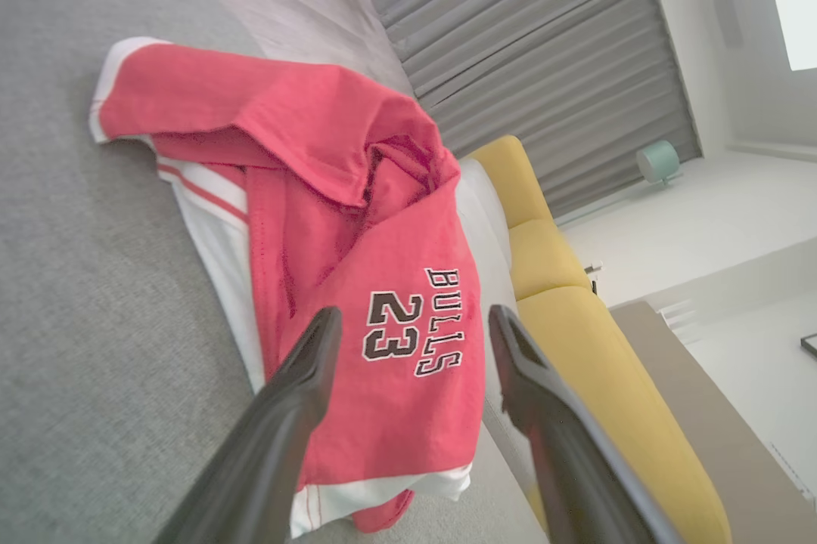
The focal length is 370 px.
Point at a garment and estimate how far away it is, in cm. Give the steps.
Location: (299, 149)
Edges: (228, 54), (447, 496)
Size in the image = √((447 - 228)² + (496 - 54)²) = 493 px
Real size ≈ 23.0 cm
Distance from the camera = focal length × real size / size in the image = 370 × 23.0 / 493 = 17.3 cm
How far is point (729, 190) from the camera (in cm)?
235.9
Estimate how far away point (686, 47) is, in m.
2.826
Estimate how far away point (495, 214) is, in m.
2.089
